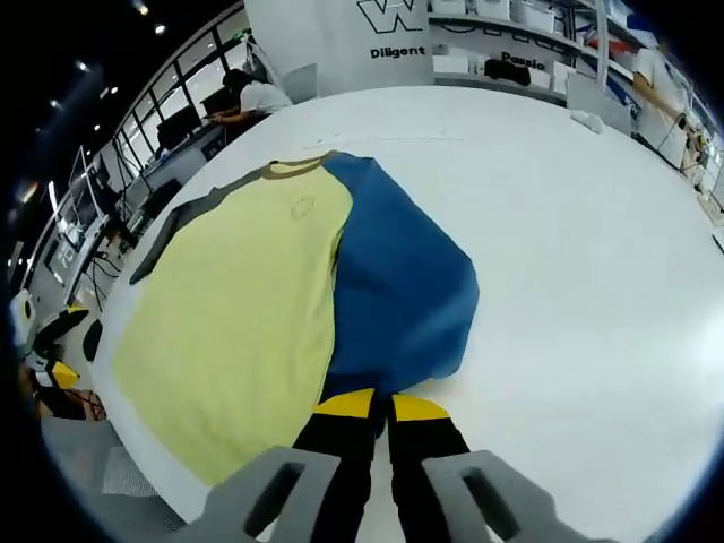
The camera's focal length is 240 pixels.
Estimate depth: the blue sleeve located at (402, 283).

~165 millimeters

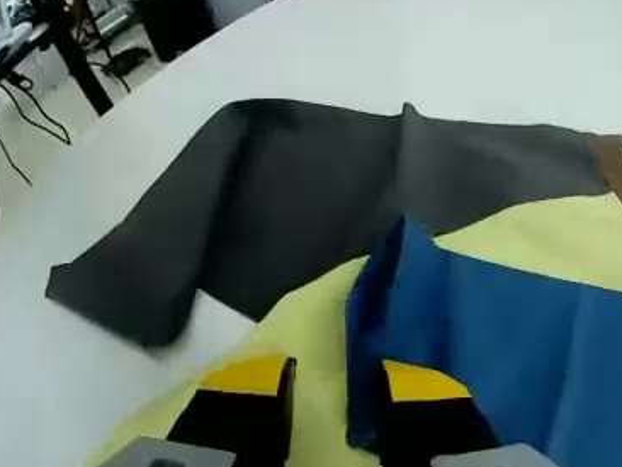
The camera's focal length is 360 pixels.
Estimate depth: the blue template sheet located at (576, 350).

~107 millimeters

